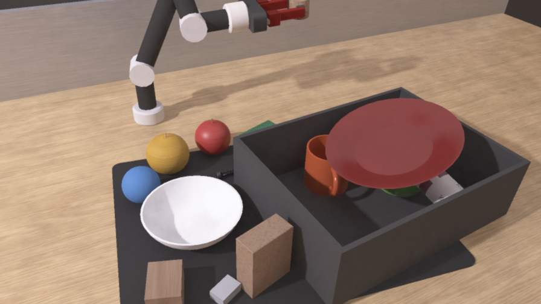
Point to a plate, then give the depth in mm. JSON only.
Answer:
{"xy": [395, 143], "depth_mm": 785}

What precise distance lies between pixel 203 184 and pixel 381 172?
1.023 feet

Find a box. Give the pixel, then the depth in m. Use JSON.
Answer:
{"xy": [264, 254], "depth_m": 0.610}

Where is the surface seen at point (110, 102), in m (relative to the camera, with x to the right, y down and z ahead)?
(-0.393, -0.121, 1.092)

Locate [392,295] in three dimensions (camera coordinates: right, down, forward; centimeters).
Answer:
(18.1, 21.4, 66.1)

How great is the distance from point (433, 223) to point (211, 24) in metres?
0.558

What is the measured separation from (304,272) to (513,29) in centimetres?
139.0

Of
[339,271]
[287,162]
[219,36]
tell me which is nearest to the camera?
[339,271]

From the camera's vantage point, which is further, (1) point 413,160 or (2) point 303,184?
(2) point 303,184

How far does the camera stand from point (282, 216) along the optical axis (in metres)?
0.685

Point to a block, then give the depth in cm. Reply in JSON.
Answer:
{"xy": [165, 283], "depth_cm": 61.4}

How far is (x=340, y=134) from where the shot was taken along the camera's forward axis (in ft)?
2.704

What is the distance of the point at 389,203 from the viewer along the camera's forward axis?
2.681 ft

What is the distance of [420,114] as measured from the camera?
808 mm

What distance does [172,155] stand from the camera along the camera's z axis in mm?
826

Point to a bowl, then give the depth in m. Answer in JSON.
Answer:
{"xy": [191, 212], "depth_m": 0.781}

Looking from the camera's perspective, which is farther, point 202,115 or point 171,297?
point 202,115

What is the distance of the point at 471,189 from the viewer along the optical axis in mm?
674

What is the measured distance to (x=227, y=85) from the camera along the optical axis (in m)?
1.185

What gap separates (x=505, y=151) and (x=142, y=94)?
73.0 centimetres

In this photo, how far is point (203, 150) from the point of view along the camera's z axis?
2.956 feet
